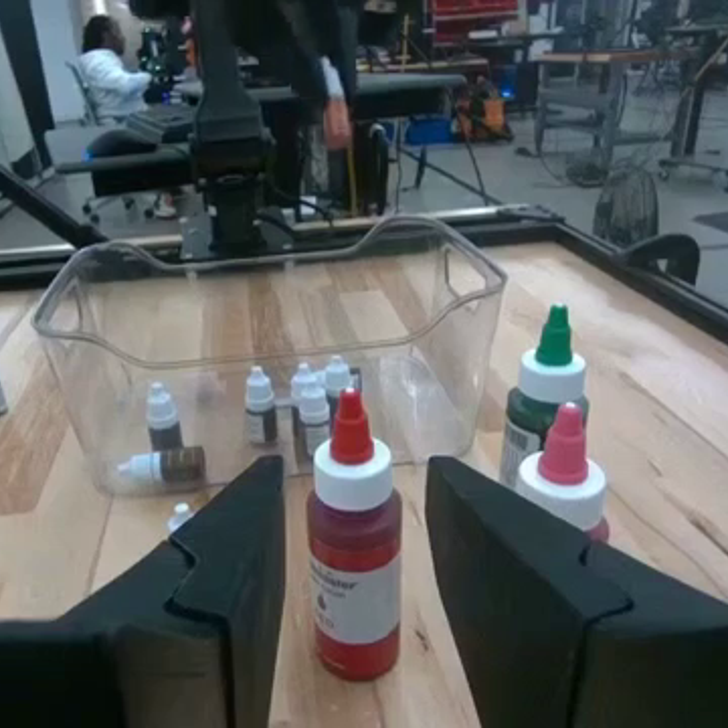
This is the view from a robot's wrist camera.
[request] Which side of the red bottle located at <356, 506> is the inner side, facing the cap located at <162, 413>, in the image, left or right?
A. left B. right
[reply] A. left
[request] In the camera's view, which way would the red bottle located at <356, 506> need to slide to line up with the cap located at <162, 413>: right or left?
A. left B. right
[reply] A. left
